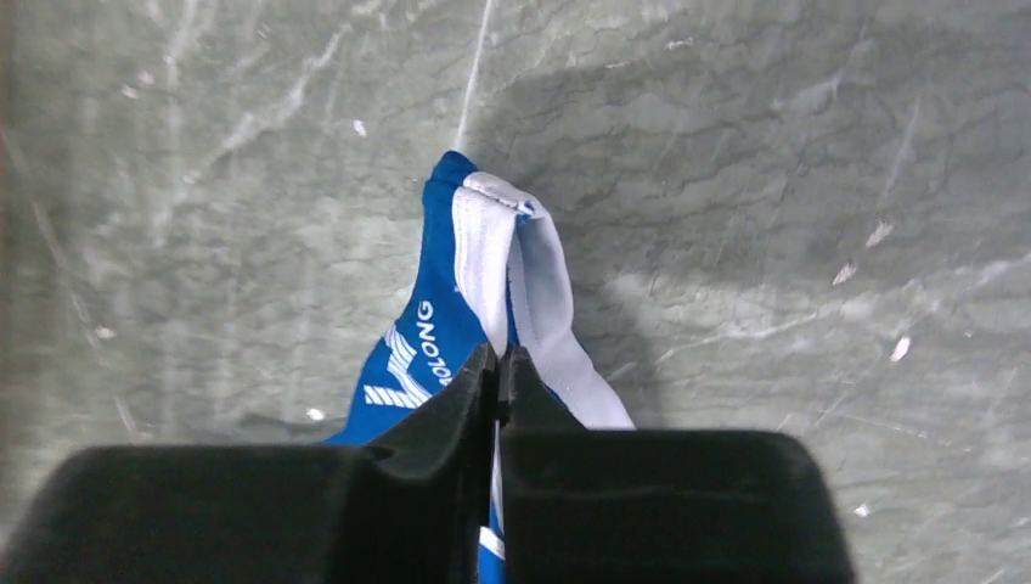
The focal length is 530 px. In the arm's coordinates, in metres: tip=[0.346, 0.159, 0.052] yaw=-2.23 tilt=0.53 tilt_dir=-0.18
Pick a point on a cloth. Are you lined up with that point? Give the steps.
Cloth: pixel (491, 292)
Spot straight below the gripper: (523, 325)
Offset right in the picture: about -0.006 m
Offset up in the picture: about 0.016 m
Picture right, in the arm's axes = (cos(yaw), sin(yaw)) = (cos(-2.23), sin(-2.23)) = (-0.612, -0.790)
Picture up, in the arm's axes = (-sin(yaw), cos(yaw)) = (0.790, -0.612)
Move = offset right * picture right + offset up * picture up = -0.006 * (-0.612, -0.790) + 0.016 * (0.790, -0.612) = (0.016, -0.005) m
Goal = tip + move = (0.346, 0.159) + (0.016, -0.005) = (0.362, 0.154) m
Length of the move = sqrt(0.016^2 + (-0.005)^2) = 0.017 m
Lined up (within 0.02 m)? 0.017 < 0.02, so yes
